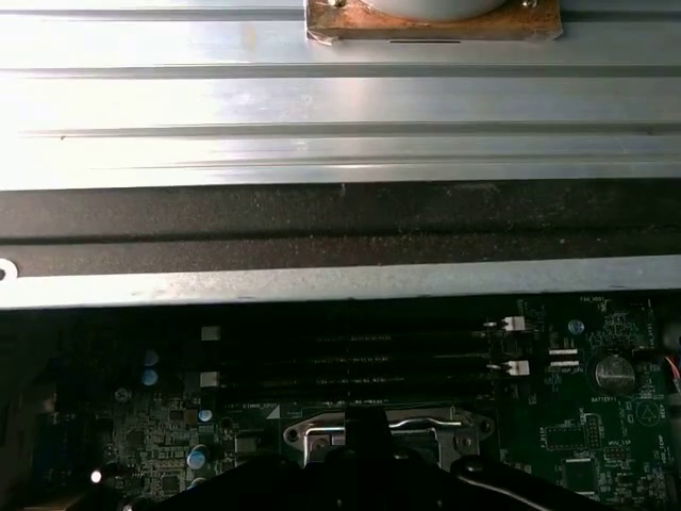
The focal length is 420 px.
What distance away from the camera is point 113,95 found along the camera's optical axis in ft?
0.825

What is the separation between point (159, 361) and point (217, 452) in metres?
0.052

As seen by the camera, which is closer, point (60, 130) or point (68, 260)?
point (68, 260)

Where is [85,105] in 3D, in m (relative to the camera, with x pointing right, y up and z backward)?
(-0.153, 0.093, -0.250)

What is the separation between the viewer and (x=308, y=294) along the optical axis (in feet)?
0.216

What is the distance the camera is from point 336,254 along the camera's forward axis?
2.61 inches

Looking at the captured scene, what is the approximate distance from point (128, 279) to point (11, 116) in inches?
10.24

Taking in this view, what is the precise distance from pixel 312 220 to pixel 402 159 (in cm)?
19.9

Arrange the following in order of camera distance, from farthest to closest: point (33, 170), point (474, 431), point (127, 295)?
point (33, 170) > point (474, 431) > point (127, 295)

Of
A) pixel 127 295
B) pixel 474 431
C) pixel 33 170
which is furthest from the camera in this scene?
pixel 33 170

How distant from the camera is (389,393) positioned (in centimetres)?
20.6

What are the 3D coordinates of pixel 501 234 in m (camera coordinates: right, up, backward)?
(0.026, 0.004, -0.068)

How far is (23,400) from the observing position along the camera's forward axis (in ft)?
0.582

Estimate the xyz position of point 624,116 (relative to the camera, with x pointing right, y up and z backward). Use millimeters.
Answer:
(177, 90, -260)

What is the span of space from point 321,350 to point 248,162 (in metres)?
0.120

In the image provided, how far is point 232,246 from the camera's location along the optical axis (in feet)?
0.216

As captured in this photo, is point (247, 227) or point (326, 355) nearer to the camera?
point (247, 227)

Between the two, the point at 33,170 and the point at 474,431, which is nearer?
the point at 474,431

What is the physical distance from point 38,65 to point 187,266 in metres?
0.272

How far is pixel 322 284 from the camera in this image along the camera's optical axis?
6.6 cm

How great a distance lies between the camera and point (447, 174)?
25.2 cm

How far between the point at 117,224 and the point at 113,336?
0.168 meters

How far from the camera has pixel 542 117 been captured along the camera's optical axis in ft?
0.847
